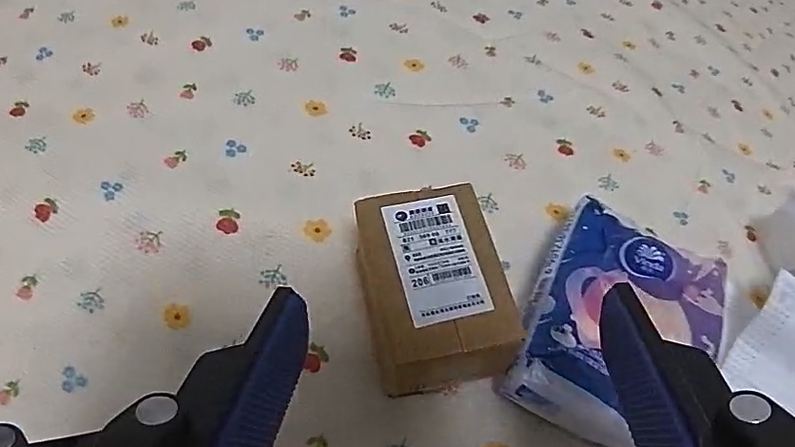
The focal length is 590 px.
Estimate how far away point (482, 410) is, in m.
0.14
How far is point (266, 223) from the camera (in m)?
0.16
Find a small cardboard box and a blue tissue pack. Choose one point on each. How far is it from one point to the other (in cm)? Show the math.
Small cardboard box: at (442, 313), depth ≈ 12.9 cm
Blue tissue pack: at (558, 378), depth ≈ 13.5 cm
Gap in the image plane ≈ 3.4 cm
Depth gap = 13.5 − 12.9 = 0.6 cm
Straight-line distance = √(gap in the image plane² + depth gap²) = √(3.4² + 0.6²) = 3.5 cm
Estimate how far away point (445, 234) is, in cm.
14.3
